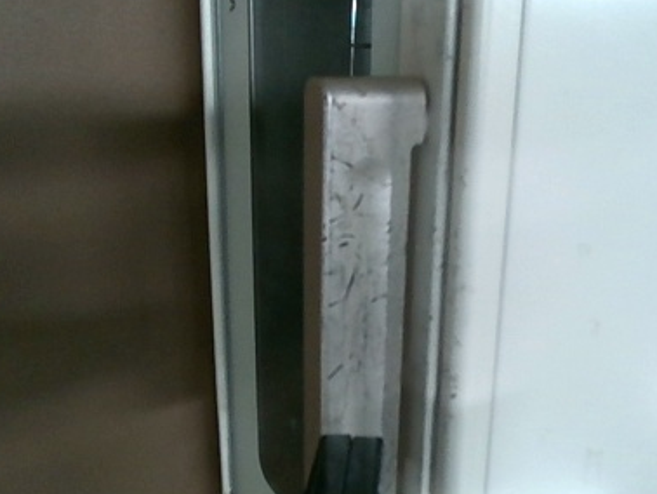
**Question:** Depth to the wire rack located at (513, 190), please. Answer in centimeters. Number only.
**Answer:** No wire rack in this image

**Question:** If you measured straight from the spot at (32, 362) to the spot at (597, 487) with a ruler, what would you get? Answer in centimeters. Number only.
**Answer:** 24.8

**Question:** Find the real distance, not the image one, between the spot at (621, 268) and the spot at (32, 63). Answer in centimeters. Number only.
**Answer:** 24.4

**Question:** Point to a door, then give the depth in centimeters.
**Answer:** (242, 77), 27.0 centimeters

